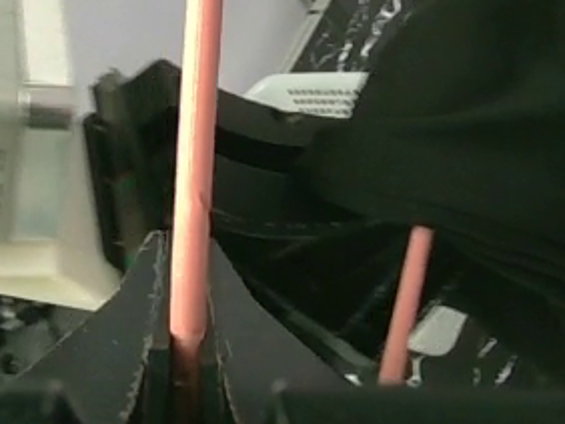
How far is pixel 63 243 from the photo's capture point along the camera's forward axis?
0.508ft

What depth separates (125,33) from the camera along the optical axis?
980mm

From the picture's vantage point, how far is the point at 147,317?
99mm

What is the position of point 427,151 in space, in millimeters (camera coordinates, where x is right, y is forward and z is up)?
(36, 203, 16)

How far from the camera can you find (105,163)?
7.22 inches

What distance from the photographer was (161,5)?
100.8 centimetres

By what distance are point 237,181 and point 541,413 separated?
17.4cm

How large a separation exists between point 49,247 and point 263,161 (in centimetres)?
7.3

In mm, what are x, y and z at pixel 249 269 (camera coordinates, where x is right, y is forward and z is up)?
(-9, 199, -14)

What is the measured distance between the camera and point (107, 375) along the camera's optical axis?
0.081 meters

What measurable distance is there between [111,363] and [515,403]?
0.057 meters

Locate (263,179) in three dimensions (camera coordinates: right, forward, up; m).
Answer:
(-0.005, 0.210, 0.009)

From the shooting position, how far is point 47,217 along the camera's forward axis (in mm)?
149

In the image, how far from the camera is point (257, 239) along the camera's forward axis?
7.70 inches

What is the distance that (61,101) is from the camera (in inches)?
5.36

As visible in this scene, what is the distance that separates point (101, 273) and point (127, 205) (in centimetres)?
1.7
